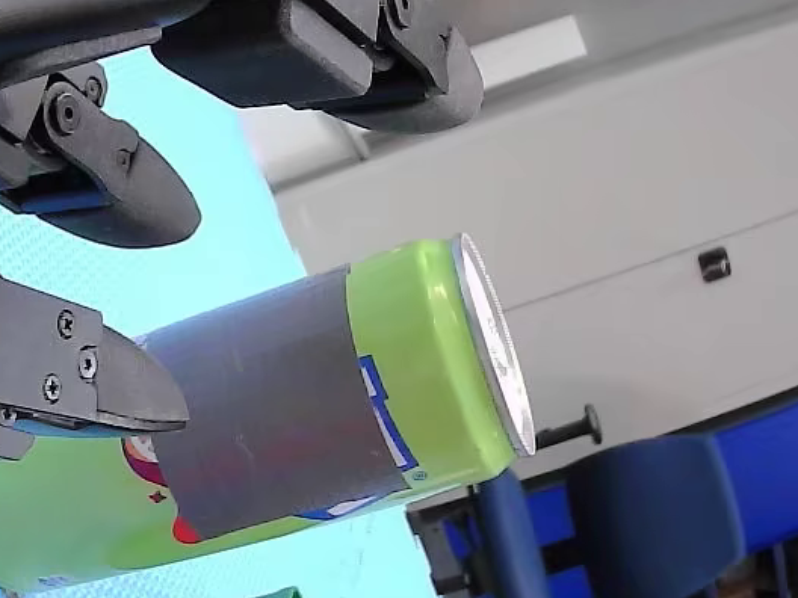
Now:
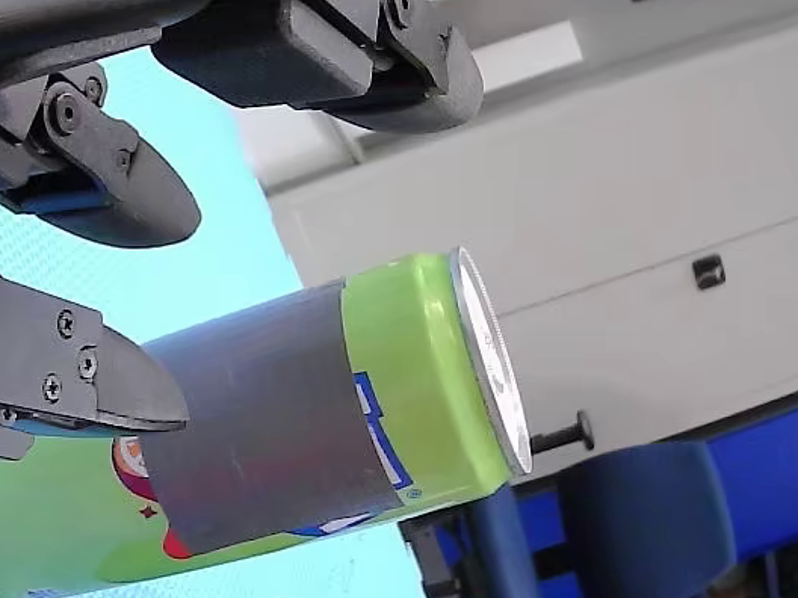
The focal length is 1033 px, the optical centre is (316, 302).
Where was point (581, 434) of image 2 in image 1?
[588, 427]
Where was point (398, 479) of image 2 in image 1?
[404, 461]
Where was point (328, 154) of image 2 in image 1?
[334, 151]
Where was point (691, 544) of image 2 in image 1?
[699, 537]
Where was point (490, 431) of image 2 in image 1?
[494, 413]
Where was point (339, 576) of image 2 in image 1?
[348, 567]
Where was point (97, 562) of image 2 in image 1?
[107, 548]
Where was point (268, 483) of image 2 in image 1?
[276, 467]
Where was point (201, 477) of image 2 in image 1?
[210, 462]
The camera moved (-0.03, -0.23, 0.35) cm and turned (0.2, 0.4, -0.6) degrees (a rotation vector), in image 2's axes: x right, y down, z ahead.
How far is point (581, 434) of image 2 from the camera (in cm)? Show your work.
Match in image 1: (588, 427)
Lens distortion: too large to triangulate
Depth by eye ~ 230.0 cm
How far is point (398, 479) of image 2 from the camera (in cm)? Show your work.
Match in image 1: (404, 461)
Lens distortion: small
Without the rotation = (404, 461) rotated by (-0.2, -0.4, 0.6) degrees = (395, 465)
Shift in y = 465 - 479 = -14 px
Pixels from centre = 465 - 302 = 163 px
Depth = (focal length * move down - pixels from centre * move ahead) / shift = (1033 * (-0.23) - 163 * 0.35) / (-14) = (-237.59 - 57.05) / (-14) = -294.64 / (-14) = 21.0 cm
